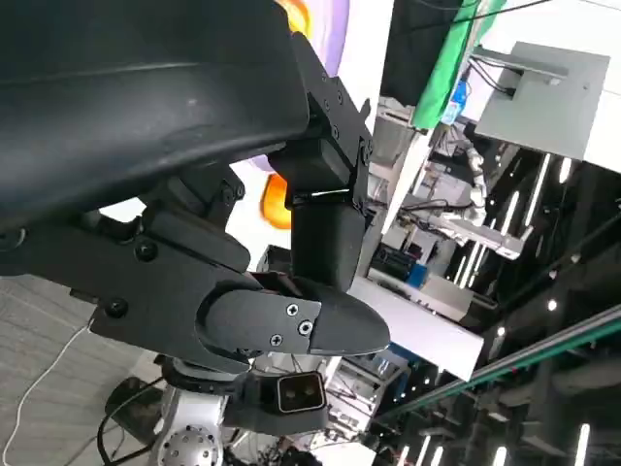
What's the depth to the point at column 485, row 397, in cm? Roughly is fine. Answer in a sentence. Looking through the camera, the point at column 485, row 397 is about 466 centimeters away.
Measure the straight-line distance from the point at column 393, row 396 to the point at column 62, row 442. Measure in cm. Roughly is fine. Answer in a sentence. Measured in 3D, the distance from the point at column 393, row 396 to the point at column 62, row 442 is 487 centimeters.
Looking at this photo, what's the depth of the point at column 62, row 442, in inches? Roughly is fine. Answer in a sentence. The range from the camera to the point at column 62, row 442 is 58 inches.
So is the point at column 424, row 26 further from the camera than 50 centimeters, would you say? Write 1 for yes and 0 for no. 1
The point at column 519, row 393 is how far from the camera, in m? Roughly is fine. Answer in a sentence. From where the picture was taken, the point at column 519, row 393 is about 4.04 meters away.
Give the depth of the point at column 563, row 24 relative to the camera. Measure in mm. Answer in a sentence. The point at column 563, row 24 appears at a camera distance of 1725 millimeters.
